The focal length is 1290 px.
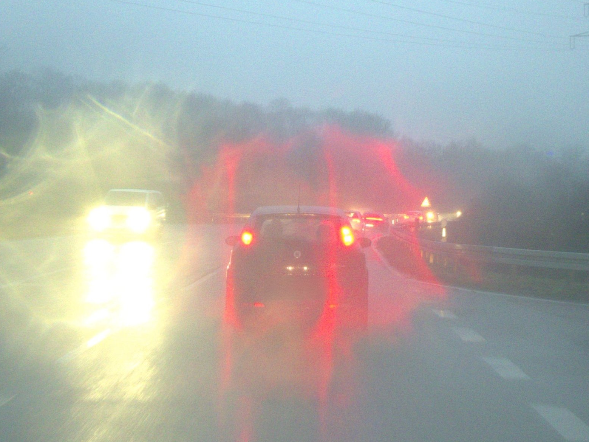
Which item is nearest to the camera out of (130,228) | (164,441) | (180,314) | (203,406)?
(164,441)

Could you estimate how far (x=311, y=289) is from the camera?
539 inches

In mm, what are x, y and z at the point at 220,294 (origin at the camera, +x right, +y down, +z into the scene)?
(-785, 769, 13645)

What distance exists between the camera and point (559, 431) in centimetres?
882

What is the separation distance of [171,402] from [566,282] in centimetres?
1480

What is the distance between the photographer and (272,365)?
13.7 m

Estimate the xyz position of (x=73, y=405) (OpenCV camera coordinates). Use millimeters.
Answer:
(-1565, 1298, 9197)

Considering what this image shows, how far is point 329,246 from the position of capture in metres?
13.8

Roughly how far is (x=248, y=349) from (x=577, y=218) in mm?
19378

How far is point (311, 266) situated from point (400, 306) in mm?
1032

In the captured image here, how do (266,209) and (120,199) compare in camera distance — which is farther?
(120,199)

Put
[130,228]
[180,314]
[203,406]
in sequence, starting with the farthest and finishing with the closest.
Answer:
[130,228] → [180,314] → [203,406]

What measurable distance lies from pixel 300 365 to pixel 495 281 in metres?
12.3

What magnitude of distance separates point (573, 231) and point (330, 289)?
1885 centimetres

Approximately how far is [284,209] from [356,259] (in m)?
0.94

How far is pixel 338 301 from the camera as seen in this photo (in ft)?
45.1

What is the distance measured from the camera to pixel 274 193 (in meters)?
13.7

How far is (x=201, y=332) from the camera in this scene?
44.6 feet

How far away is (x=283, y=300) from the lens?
45.0 ft

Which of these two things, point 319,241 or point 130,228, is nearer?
point 319,241

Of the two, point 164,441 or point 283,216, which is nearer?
point 164,441

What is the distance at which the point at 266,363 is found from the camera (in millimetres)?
13614

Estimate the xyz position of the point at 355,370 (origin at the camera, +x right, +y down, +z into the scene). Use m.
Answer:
(0.64, 1.56, 13.59)
